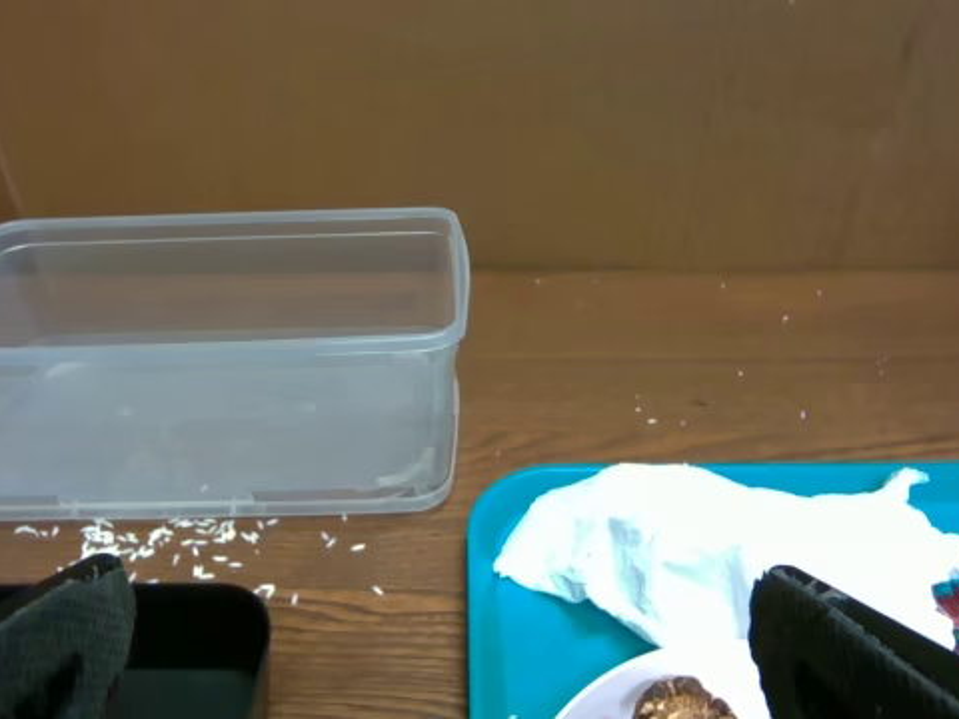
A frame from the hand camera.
What does the arm have to do, in the gripper's frame, to bring its fingertips to the big teal serving tray @ 548,642?
4.3 centimeters to the right, 15.0 centimeters down, 11.9 centimeters forward
What's the distance to the white shallow bowl @ 720,666 from the camera position?
About 23.9 centimeters
The white shallow bowl @ 720,666 — how much sideways and how much up or down to line up?
10.2 centimeters to the right, 13.5 centimeters down
Distance from the end of the fingers to the white napkin @ 654,540, please.
About 19.3 centimeters
